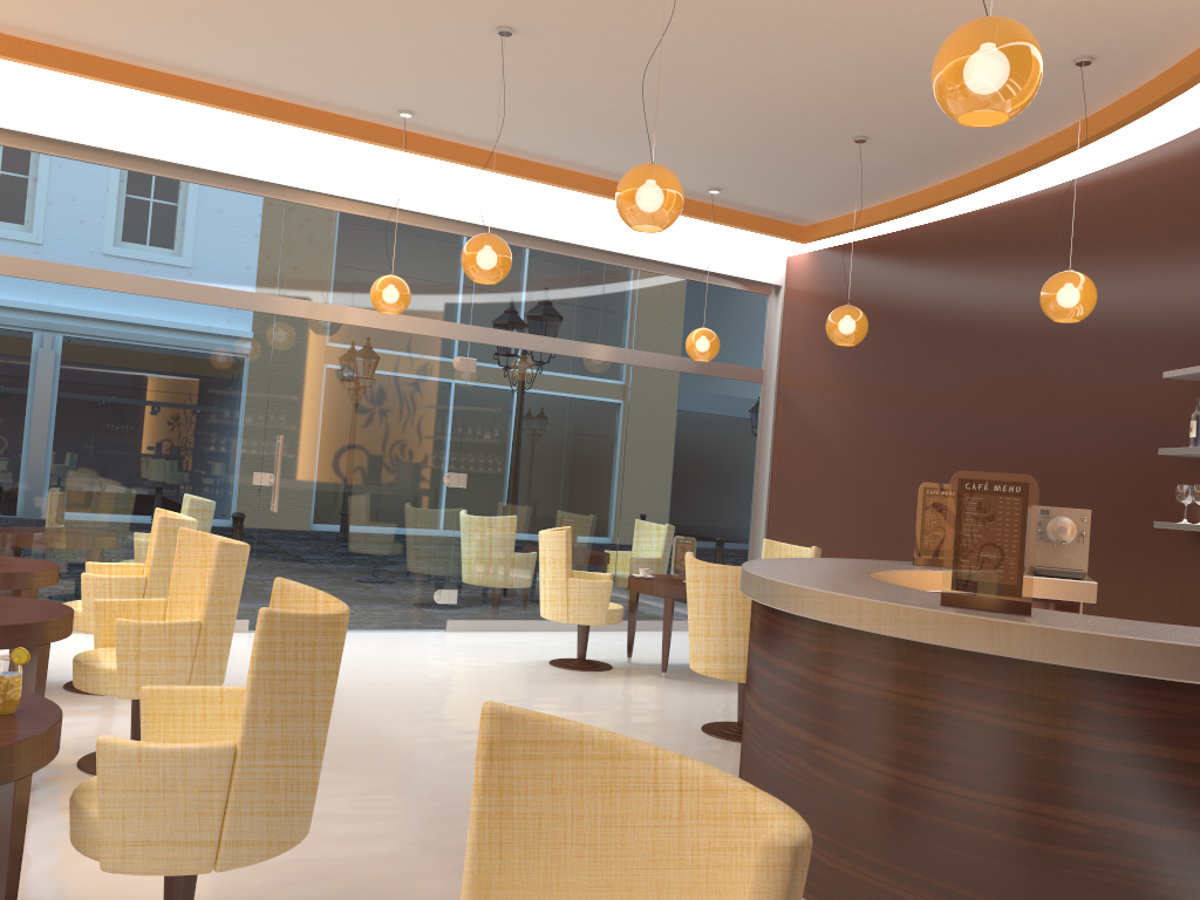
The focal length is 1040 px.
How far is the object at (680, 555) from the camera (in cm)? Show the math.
Edge pixels: (684, 535), (682, 578)
True size ≈ 33.1 cm
Size in pixels = √((684 − 682)² + (578 − 535)²) = 43 px
Distance from the camera = focal length × true size ÷ size in pixels = 1040 × 33.1 ÷ 43 = 800.6 cm
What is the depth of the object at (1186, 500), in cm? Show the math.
Edge pixels: (1185, 484), (1185, 523)
True size ≈ 22.7 cm
Size in pixels = 523 − 484 = 39 px
Distance from the camera = focal length × true size ÷ size in pixels = 1040 × 22.7 ÷ 39 = 605.3 cm
